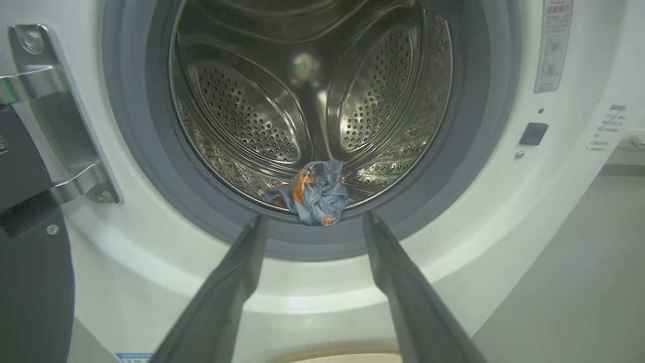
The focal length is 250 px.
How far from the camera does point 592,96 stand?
0.679ft

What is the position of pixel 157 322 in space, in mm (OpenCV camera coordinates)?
(-220, 173, 323)

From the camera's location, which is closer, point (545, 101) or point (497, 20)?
point (497, 20)

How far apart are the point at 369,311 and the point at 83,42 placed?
0.408 metres

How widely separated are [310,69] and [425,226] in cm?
39.3

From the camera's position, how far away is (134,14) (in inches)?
6.20

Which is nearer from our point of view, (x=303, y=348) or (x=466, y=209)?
(x=466, y=209)

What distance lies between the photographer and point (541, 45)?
7.61 inches

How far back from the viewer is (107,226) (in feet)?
0.811

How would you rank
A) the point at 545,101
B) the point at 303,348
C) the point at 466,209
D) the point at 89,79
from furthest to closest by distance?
the point at 303,348 → the point at 466,209 → the point at 545,101 → the point at 89,79

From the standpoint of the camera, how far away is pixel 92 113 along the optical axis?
7.49 inches

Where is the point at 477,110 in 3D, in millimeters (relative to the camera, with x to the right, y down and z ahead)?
(145, -78, 226)

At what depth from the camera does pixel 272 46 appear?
0.482 m

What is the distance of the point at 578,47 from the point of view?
194 millimetres

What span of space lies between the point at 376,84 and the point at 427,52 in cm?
11.7

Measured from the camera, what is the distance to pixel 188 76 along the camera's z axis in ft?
1.599

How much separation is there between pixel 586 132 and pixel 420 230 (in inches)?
7.26

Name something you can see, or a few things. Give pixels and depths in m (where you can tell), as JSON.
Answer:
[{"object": "washing machine door", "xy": [30, 282]}, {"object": "drum", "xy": [315, 218], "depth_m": 0.339}]
